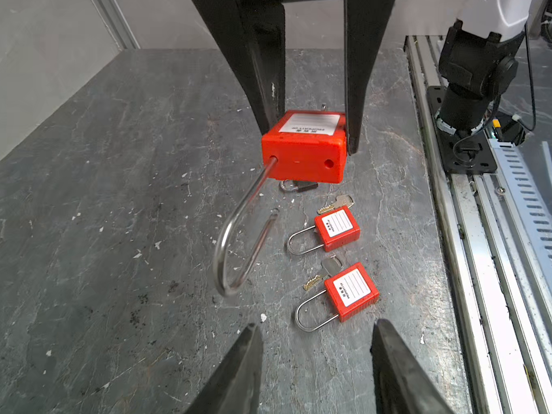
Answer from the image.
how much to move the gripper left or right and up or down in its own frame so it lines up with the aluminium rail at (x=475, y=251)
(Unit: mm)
Move the gripper 189 millimeters right and 118 millimeters down.

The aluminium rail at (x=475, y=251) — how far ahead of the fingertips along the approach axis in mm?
The aluminium rail at (x=475, y=251) is 189 millimeters ahead.

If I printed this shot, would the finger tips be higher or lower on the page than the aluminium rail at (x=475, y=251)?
The finger tips are lower in the shot.

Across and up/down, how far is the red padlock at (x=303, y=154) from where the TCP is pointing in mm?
I'd say 5 millimeters left and 44 millimeters up.

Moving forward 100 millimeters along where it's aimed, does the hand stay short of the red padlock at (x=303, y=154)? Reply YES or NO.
NO

